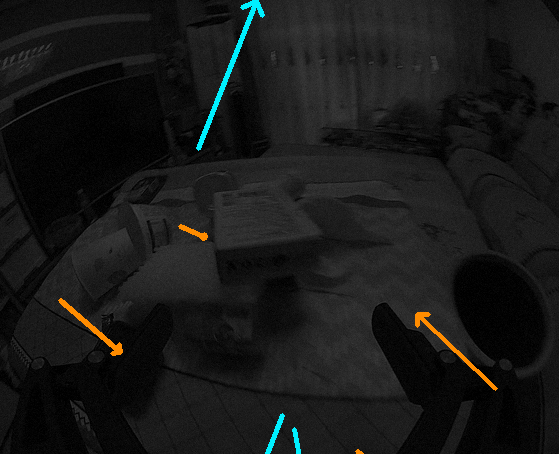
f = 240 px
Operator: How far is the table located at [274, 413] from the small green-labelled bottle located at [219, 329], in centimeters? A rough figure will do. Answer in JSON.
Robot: {"result_cm": 8}
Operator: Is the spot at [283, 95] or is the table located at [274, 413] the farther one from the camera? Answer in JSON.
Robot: {"result": "spot at [283, 95]"}
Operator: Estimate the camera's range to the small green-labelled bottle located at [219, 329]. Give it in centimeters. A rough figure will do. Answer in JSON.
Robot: {"result_cm": 16}
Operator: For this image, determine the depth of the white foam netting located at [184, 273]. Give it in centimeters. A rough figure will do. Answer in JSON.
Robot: {"result_cm": 18}
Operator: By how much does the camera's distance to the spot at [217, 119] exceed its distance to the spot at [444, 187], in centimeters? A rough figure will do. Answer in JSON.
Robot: {"result_cm": 85}
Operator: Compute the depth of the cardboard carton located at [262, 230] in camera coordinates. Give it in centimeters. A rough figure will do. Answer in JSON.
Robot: {"result_cm": 17}
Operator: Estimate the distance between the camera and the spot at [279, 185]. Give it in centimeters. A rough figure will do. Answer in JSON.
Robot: {"result_cm": 35}
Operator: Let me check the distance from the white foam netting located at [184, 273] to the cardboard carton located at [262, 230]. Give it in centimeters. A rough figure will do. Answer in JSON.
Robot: {"result_cm": 8}
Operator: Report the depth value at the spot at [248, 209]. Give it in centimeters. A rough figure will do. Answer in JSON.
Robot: {"result_cm": 20}
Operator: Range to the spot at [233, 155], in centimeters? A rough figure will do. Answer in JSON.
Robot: {"result_cm": 258}
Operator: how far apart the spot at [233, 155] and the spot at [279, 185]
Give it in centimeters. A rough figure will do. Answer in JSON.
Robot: {"result_cm": 241}
